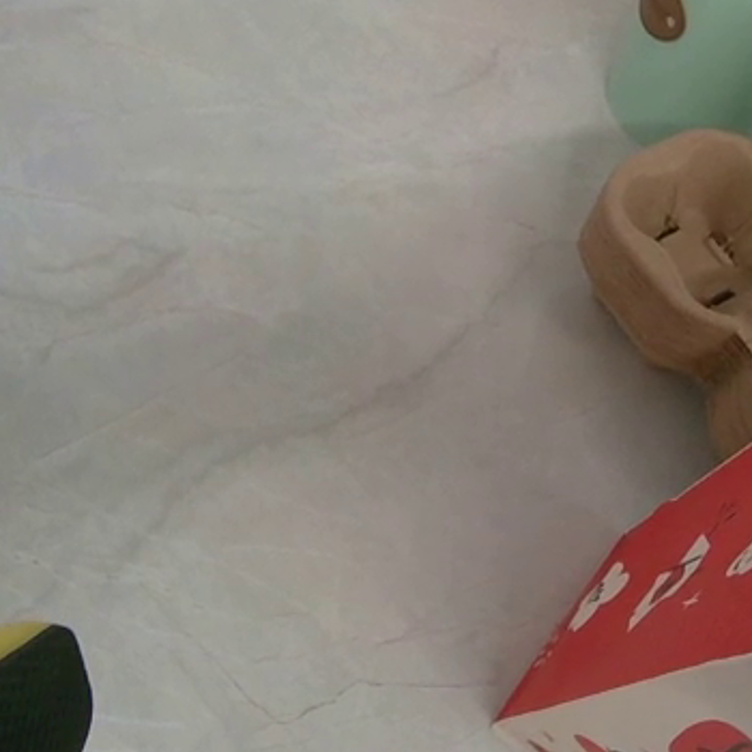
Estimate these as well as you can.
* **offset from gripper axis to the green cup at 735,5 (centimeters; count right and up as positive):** [12.5, 4.1]
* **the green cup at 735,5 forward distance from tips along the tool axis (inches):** 15.6
